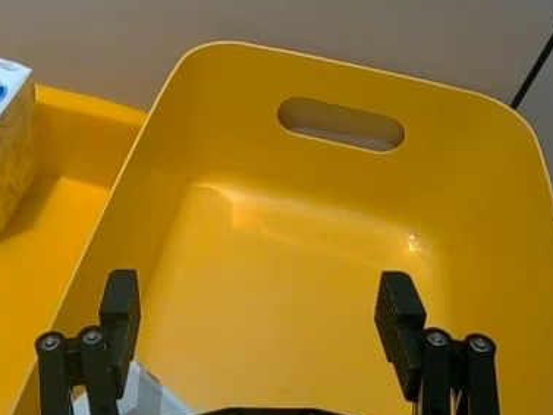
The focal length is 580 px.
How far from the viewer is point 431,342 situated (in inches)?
6.01

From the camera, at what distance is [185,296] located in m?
0.357

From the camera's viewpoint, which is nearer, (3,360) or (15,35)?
(3,360)

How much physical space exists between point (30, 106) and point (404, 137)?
0.230 meters

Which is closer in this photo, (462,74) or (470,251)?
(462,74)

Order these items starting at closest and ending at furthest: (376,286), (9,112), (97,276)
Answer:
(97,276) → (9,112) → (376,286)

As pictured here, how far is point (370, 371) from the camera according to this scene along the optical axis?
0.350 metres

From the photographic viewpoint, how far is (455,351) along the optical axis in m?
0.152

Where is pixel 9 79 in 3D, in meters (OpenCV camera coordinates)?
(-0.147, -0.070, 0.301)

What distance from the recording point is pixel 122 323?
5.98 inches

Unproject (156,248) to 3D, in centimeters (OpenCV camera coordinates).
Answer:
(-7.5, 2.5, 35.2)

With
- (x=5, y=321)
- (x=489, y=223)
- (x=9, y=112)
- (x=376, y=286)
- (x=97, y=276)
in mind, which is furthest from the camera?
(x=376, y=286)

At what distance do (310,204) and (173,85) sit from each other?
142mm

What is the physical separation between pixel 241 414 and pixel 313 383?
22.4 centimetres

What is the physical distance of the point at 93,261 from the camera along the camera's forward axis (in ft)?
0.762

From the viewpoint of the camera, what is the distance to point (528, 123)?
0.347m

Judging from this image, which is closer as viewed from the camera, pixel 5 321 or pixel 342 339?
pixel 5 321

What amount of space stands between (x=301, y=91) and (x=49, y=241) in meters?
0.185

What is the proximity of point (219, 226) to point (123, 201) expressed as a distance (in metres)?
0.130

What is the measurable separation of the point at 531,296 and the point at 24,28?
0.335 meters

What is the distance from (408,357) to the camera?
15.3 cm

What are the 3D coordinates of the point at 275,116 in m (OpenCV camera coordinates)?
(-0.002, -0.058, 0.365)

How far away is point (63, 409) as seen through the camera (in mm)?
129
